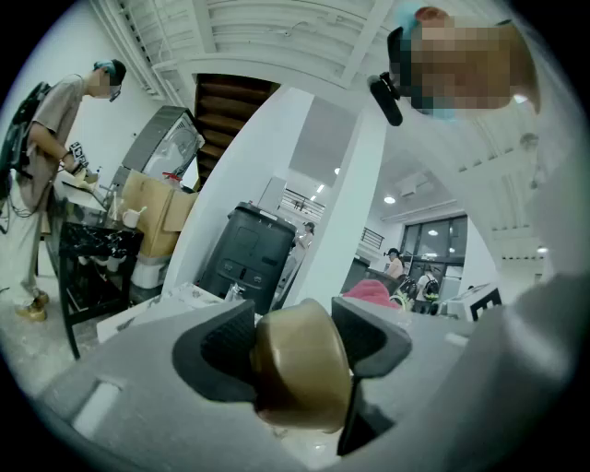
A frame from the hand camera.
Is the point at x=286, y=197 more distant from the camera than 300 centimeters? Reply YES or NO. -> YES
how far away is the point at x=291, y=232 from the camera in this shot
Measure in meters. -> roughly 1.080 meters
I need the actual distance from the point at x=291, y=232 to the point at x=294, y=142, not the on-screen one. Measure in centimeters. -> roughly 282.1 centimeters
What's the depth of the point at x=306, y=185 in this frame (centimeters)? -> roughly 564.6 centimeters
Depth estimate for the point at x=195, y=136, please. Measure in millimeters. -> roughly 1286 millimeters
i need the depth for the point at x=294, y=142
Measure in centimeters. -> roughly 291.8 centimeters
